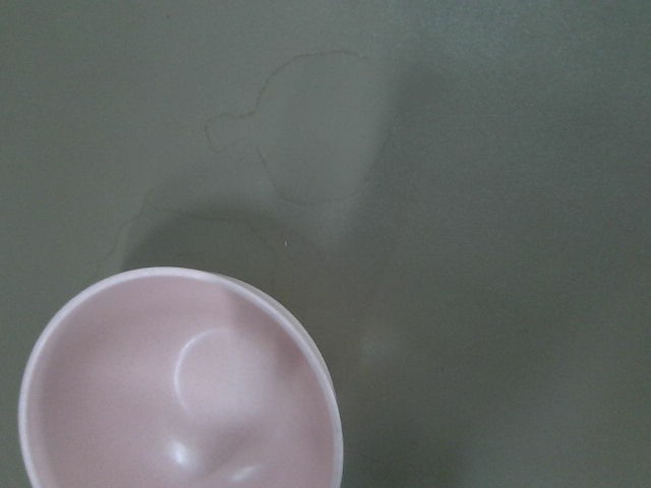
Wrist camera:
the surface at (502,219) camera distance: 20.0 centimetres
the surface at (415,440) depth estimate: 21.1 centimetres
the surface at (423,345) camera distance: 20.8 centimetres
